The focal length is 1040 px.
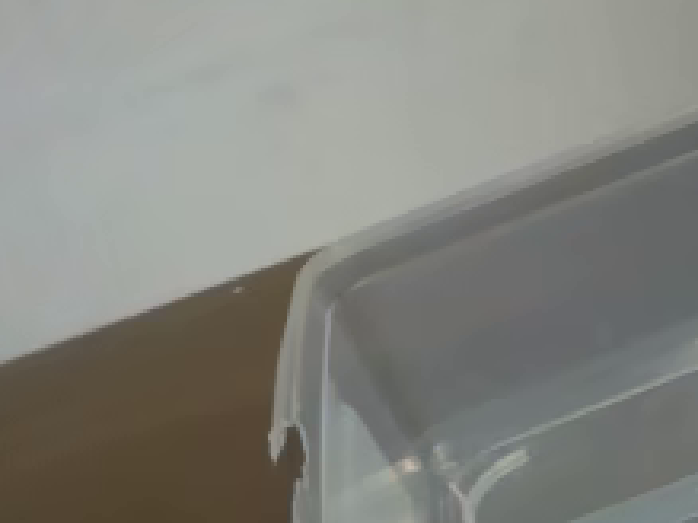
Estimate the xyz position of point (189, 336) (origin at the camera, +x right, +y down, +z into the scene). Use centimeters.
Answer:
(-8.7, 4.3, 61.9)

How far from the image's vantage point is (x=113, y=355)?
2.084 ft

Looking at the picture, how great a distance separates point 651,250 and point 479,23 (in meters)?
0.260

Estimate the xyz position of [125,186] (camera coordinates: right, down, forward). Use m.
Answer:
(-0.127, -0.044, 0.642)

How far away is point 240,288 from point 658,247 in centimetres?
32.8

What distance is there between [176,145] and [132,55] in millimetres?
56

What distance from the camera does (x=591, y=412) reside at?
0.391 metres

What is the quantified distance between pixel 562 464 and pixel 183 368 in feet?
0.881

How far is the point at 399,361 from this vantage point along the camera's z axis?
0.376 meters

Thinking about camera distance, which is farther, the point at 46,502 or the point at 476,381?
the point at 46,502

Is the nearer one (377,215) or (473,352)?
(473,352)

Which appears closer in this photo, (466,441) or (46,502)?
(466,441)

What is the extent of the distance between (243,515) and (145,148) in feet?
0.872

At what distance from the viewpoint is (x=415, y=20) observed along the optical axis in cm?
59.0

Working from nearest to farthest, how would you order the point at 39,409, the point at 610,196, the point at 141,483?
the point at 610,196 < the point at 141,483 < the point at 39,409

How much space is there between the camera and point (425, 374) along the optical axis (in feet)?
1.259

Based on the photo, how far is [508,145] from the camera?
2.040 feet

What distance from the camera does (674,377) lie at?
38.8 cm

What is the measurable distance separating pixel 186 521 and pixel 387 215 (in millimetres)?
253

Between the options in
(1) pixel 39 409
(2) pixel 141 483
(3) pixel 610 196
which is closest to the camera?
(3) pixel 610 196

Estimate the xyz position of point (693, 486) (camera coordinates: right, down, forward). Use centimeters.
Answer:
(6.9, 4.5, 20.0)

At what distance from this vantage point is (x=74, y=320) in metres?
0.683

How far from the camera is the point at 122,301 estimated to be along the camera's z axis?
0.677 m
